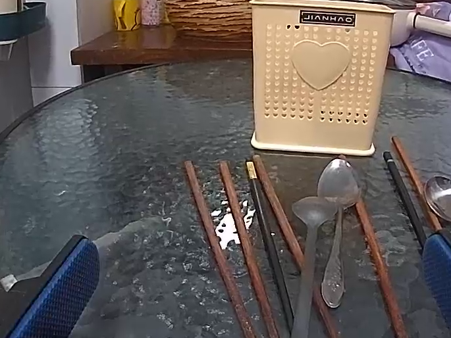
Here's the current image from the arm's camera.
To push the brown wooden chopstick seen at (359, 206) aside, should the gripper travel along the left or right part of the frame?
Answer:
right
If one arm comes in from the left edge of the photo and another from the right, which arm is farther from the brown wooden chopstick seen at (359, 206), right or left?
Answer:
left
